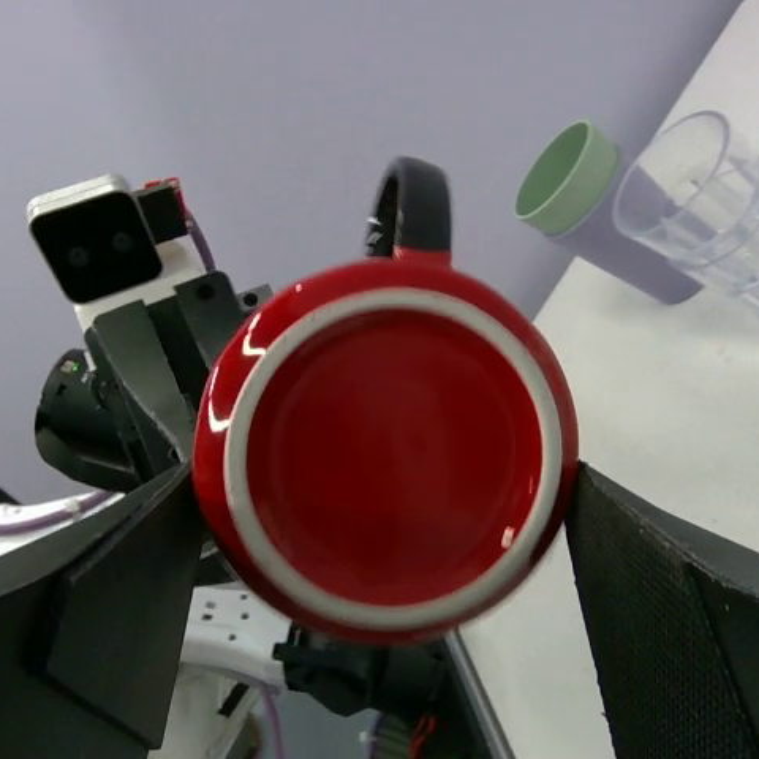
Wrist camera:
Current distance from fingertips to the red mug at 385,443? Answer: roughly 23 mm
